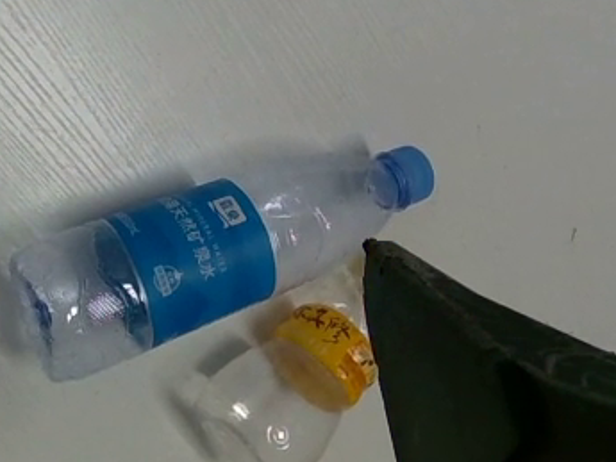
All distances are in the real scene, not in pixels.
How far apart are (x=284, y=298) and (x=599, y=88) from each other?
11.45 inches

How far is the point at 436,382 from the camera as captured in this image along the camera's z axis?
11.0 centimetres

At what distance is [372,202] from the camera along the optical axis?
38.9 centimetres

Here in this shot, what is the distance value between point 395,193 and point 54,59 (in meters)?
0.19

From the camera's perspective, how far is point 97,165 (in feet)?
1.07

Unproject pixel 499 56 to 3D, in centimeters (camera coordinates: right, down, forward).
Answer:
(12.2, -11.4, 47.1)

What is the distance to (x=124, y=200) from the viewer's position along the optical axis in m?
0.34

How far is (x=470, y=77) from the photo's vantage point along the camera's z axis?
459mm

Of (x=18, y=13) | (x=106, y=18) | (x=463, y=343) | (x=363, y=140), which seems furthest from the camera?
(x=363, y=140)

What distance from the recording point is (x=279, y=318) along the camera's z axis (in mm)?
403

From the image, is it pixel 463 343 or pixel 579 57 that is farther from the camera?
pixel 579 57

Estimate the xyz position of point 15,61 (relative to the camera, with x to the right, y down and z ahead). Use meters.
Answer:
(-0.132, -0.077, 0.298)

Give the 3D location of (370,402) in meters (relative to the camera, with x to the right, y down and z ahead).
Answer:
(0.037, 0.105, 0.451)

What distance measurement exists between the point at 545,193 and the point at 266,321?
0.763 ft

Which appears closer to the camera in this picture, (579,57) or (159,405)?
(159,405)

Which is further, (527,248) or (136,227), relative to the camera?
(527,248)

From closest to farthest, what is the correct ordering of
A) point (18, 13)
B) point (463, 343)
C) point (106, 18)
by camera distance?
point (463, 343)
point (18, 13)
point (106, 18)

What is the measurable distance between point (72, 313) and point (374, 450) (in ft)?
0.80

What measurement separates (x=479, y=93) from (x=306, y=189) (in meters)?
0.17

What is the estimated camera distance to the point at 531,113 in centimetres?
49.5

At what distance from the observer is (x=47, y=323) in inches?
11.12

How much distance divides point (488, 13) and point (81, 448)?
0.36 metres

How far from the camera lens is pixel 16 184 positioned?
0.31 metres
